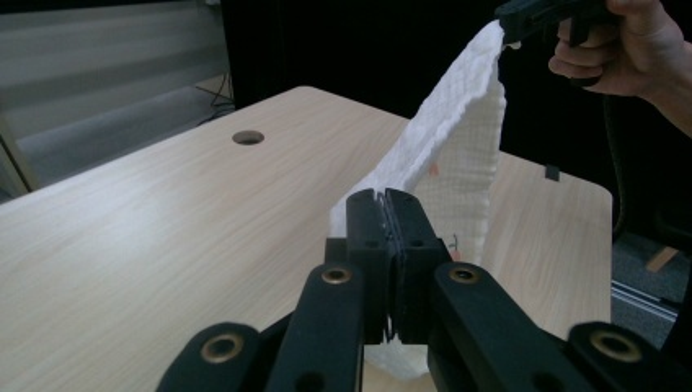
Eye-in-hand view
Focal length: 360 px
pixel [379, 244] vs pixel [41, 31] nearer camera: pixel [379, 244]
pixel [263, 146] depth (inches): 21.4
dist pixel [193, 64] to pixel [255, 270] (inches): 62.4
farthest of pixel [214, 183] and pixel [255, 270]: pixel [214, 183]
camera-to-pixel [335, 271] distance (inches): 2.9
pixel [193, 64] camera depth (inches): 64.5
straight-line distance pixel [41, 31] to pixel [263, 146] (inches): 45.8
